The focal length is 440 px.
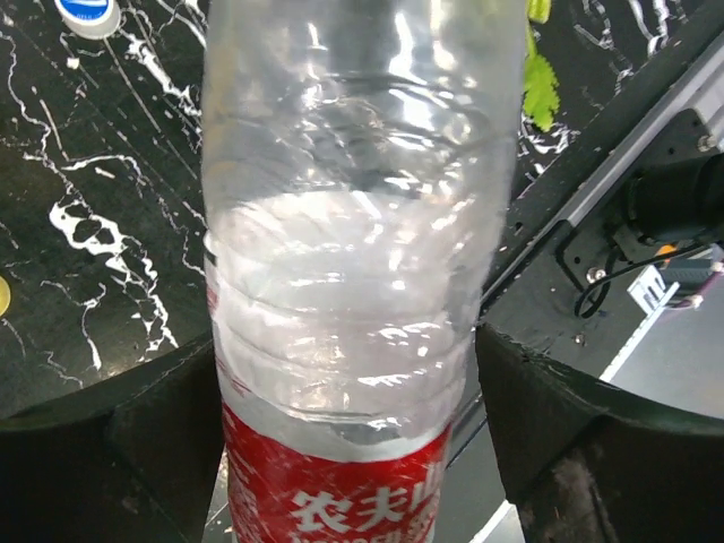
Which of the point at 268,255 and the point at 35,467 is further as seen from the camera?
the point at 268,255

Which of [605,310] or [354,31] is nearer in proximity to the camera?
[354,31]

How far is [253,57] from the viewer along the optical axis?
86 millimetres

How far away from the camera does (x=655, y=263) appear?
1.276 feet

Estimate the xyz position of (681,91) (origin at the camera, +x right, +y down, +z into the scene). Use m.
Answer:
(0.293, -0.170, 0.402)

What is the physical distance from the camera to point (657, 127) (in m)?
0.390

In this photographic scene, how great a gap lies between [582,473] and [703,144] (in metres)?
0.443

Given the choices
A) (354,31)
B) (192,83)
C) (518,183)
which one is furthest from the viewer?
(518,183)

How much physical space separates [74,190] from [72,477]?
0.802 feet

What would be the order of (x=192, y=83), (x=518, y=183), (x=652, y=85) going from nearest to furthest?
1. (x=192, y=83)
2. (x=518, y=183)
3. (x=652, y=85)

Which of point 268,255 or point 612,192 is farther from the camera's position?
point 612,192

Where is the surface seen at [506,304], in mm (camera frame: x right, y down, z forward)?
(111, 23, 344)

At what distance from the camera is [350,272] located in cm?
8.6

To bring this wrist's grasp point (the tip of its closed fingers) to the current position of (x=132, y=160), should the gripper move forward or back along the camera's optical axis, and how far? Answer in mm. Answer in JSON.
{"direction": "forward", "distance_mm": 115}

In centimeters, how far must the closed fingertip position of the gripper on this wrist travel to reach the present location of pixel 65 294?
20.2

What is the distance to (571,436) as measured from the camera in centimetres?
8.1

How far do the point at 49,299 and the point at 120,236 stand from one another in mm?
52

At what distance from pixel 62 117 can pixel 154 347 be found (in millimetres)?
145

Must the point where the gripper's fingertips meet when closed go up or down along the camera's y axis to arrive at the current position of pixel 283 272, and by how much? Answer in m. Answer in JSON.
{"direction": "up", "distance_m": 0.020}

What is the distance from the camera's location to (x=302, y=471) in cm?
9.5

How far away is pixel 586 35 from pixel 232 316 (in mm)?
407

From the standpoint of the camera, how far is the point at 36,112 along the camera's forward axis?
0.249 meters

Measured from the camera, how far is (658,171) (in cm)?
35.2

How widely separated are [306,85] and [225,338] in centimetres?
5.5

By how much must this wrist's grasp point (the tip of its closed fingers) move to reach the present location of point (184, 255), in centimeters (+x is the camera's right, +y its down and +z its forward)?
(-11.0, -3.2, 12.5)

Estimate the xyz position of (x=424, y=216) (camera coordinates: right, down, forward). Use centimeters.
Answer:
(1.2, -1.2, 8.8)

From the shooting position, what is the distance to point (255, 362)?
0.092 m
